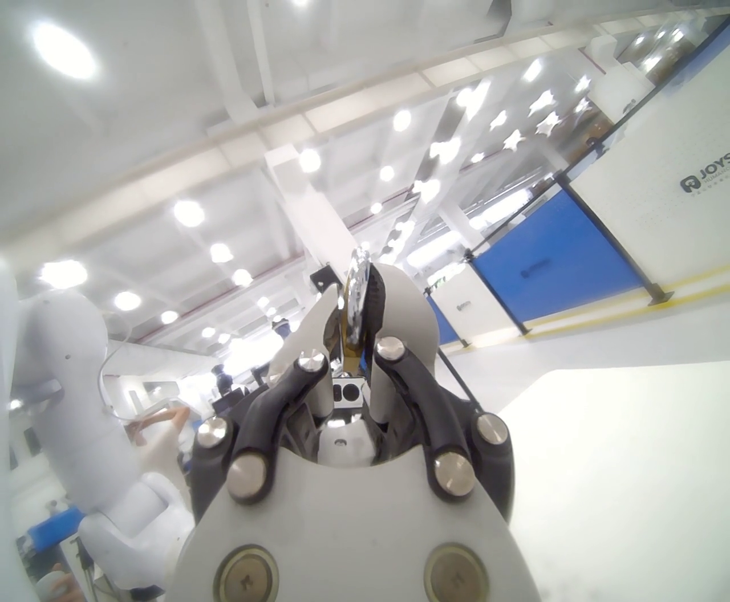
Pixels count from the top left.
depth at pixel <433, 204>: 6.0 meters
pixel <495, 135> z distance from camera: 5.5 meters
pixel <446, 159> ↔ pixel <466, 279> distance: 2.8 meters
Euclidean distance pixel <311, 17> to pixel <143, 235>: 3.3 meters
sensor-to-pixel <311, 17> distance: 2.7 meters
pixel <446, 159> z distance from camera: 5.1 meters
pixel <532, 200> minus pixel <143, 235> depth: -1.2 meters
